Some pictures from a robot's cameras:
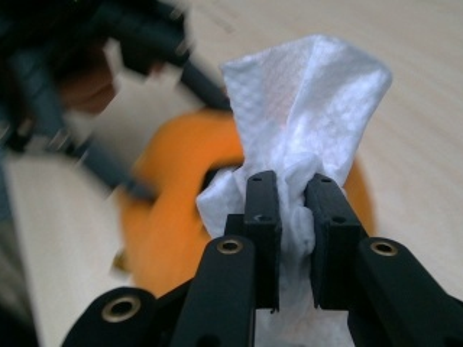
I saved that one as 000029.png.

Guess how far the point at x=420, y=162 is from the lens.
About 22.8 centimetres
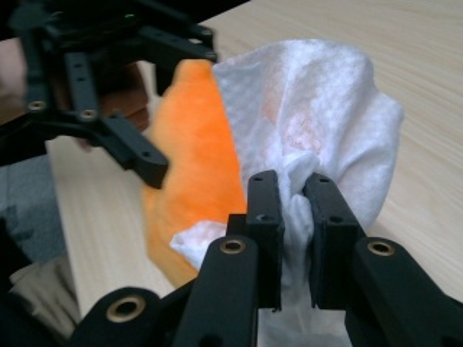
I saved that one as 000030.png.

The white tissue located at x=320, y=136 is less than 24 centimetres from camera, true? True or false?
True
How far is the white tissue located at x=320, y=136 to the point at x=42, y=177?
About 159.4 centimetres
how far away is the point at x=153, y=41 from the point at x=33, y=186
About 146.8 centimetres
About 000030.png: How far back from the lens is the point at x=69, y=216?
About 29.7 centimetres
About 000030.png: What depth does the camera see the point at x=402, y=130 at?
About 26.6 centimetres
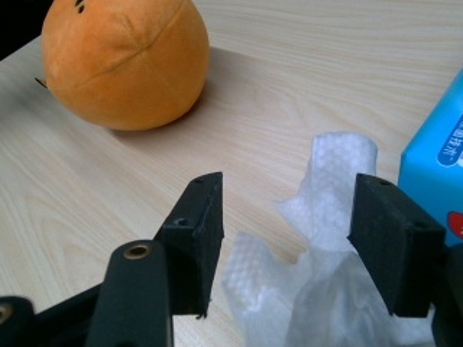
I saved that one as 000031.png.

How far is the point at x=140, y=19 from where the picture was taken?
About 19.9 centimetres
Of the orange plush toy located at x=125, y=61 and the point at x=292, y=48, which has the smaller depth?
The orange plush toy located at x=125, y=61
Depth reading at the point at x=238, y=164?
About 21.6 centimetres
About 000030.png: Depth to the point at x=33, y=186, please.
About 141.4 centimetres
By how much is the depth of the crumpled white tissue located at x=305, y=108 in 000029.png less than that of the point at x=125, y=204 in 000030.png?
18.2 centimetres
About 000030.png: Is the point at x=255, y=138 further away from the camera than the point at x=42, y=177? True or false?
False
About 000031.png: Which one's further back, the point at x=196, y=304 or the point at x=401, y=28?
The point at x=401, y=28
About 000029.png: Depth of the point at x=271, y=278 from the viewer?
About 7.3 centimetres
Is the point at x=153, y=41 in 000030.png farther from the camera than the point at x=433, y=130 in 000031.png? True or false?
True
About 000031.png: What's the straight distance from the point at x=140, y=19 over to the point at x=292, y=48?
About 13.9 centimetres
